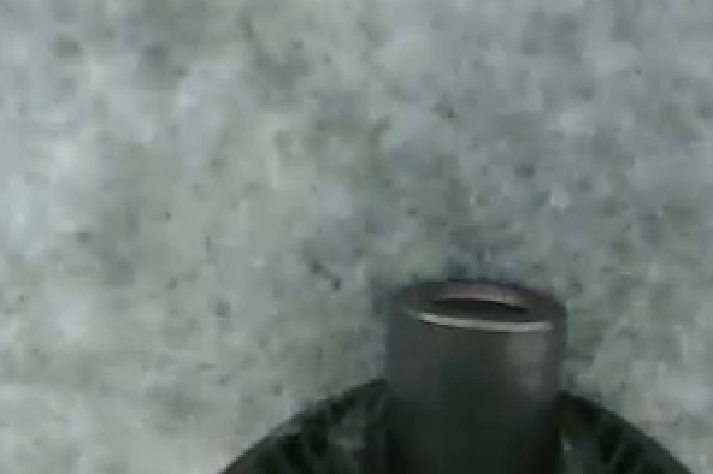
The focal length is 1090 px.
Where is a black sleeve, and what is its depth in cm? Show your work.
Pixel: (468, 378)
Endpoints: (389, 457), (560, 465)
Size in pixels = sqrt((560 - 389)^2 + (465 - 457)^2) = 171 px
True size ≈ 1.8 cm
Distance = focal length * true size / size in pixels = 1090 * 1.8 / 171 = 11.5 cm
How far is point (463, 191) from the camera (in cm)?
11.5
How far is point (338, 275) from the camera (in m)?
0.116
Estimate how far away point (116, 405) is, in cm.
11.9
